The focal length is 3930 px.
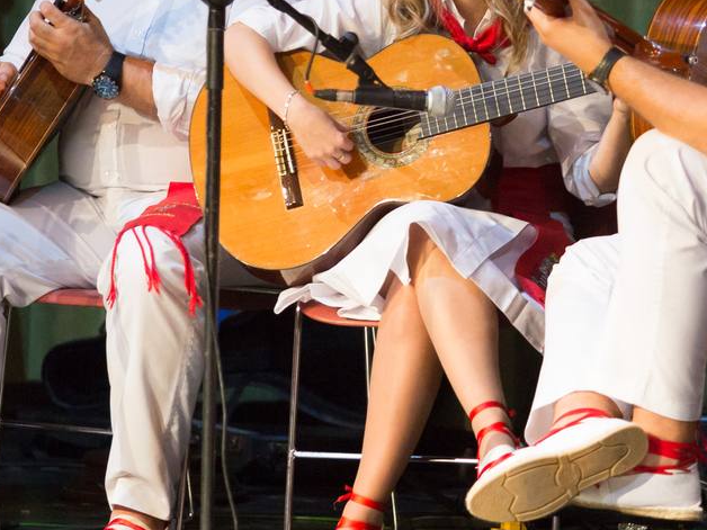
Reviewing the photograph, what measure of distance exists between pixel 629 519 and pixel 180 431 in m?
2.03

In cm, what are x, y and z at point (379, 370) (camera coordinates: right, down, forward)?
(5, 19, 689)

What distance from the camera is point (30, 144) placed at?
26.3 feet

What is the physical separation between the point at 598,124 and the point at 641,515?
193 cm

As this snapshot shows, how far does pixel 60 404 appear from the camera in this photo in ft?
35.2

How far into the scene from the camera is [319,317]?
7180 mm

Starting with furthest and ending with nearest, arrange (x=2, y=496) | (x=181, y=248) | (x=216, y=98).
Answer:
(x=2, y=496) > (x=181, y=248) > (x=216, y=98)

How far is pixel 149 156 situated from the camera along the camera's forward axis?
8.05 metres

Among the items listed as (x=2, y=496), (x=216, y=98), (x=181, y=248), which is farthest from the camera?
(x=2, y=496)

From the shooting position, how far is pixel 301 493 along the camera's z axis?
372 inches

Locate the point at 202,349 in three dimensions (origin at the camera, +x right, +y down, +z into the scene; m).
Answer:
(-0.29, 0.16, 7.51)

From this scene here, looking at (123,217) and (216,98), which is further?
(123,217)

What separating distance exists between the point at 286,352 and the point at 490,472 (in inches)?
174

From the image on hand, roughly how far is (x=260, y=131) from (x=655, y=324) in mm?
1913

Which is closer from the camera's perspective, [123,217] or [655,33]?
[655,33]

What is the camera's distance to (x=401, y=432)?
6.81 m

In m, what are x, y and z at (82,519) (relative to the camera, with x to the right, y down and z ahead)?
(-0.60, 0.56, 8.70)

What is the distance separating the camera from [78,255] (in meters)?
8.07

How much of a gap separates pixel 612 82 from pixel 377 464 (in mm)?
1103

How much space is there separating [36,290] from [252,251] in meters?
0.93

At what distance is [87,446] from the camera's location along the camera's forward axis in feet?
34.7

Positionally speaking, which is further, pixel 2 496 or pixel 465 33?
pixel 2 496

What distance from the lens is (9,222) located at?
801cm
